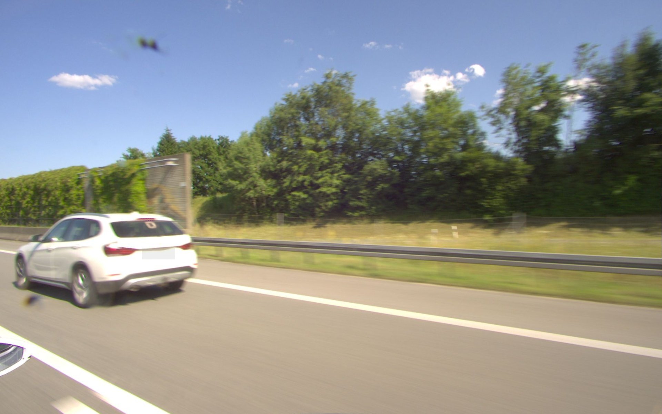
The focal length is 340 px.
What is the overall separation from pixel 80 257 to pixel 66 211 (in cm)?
2205

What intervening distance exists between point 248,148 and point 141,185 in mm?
23886

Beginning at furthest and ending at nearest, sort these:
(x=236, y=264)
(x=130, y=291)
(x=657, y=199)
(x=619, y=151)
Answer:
(x=619, y=151), (x=657, y=199), (x=236, y=264), (x=130, y=291)

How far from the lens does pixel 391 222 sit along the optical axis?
114 feet

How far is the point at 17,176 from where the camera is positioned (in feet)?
91.4

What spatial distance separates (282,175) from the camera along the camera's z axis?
45.0m

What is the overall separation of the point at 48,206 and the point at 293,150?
23990mm

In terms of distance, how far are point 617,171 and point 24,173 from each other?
152ft

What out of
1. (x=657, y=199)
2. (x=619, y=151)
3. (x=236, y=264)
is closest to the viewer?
(x=236, y=264)

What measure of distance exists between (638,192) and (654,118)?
534 centimetres

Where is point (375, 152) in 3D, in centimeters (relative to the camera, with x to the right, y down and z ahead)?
(521, -685, 3989)

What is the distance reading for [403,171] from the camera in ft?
122

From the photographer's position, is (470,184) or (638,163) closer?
(638,163)

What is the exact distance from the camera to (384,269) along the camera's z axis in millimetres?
8861

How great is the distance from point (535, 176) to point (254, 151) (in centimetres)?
3089

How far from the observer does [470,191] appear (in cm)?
3054

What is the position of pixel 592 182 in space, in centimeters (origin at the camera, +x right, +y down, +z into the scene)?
(2038, -229, 2638)

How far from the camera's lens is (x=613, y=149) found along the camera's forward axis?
25633mm

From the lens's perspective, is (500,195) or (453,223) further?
(453,223)

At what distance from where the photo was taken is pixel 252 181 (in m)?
43.5

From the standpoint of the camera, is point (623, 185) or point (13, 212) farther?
point (13, 212)

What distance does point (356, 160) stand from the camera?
1519 inches

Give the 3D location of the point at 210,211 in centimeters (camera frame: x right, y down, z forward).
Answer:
(-1946, -31, 5439)
